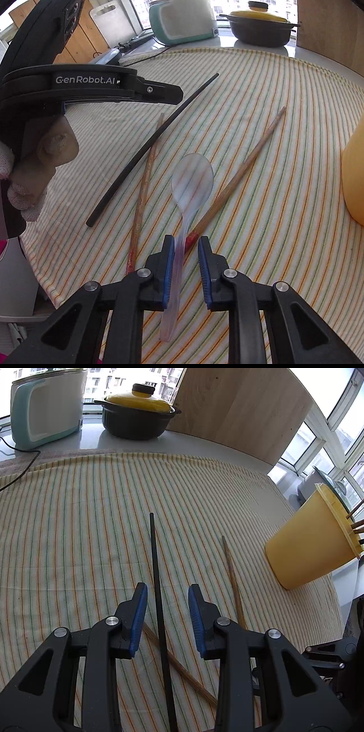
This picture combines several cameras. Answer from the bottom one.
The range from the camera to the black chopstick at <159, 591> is 15.9 cm.
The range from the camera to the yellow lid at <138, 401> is 23.0 cm.
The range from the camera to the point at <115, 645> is 6.4 cm.
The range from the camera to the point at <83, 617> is 12.0 cm.
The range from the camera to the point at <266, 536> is 28.3 cm.
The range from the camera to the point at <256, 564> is 23.5 cm.
